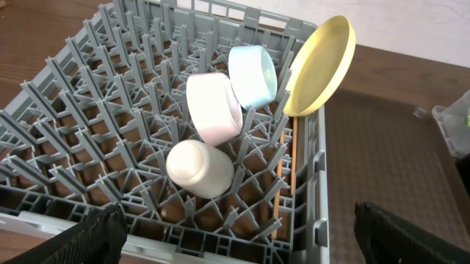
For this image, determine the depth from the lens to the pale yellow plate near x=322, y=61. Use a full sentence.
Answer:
The distance from the camera to the pale yellow plate comes out to 17.0 inches.
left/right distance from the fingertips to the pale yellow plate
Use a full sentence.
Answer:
The TCP must translate sideways to align with the pale yellow plate, by 6.1 inches right.
